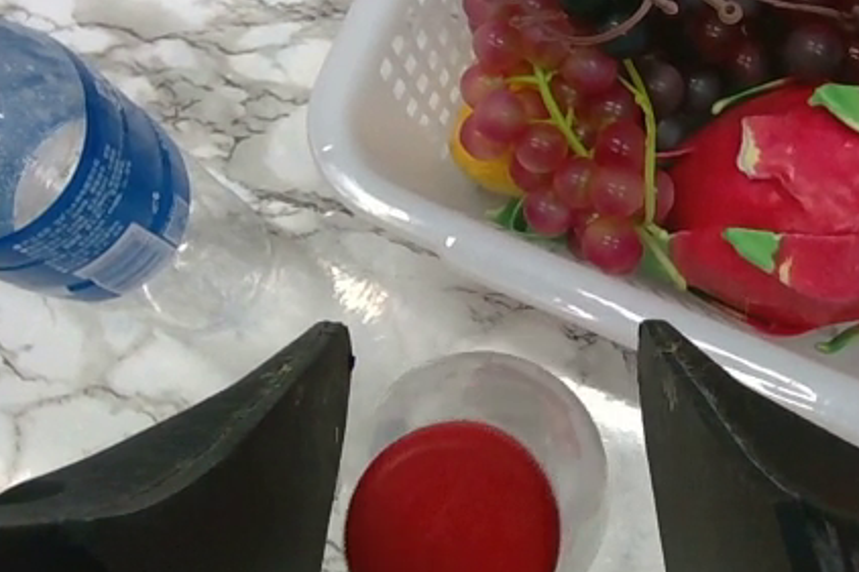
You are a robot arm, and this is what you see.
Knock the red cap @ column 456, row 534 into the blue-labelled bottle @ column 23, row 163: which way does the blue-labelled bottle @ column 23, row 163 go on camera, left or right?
left

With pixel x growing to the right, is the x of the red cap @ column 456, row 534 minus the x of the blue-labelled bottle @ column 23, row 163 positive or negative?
positive

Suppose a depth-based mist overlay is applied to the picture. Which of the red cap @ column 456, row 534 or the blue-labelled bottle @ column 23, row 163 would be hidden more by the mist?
the blue-labelled bottle

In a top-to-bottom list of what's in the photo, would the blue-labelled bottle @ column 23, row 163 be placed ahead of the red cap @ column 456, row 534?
yes

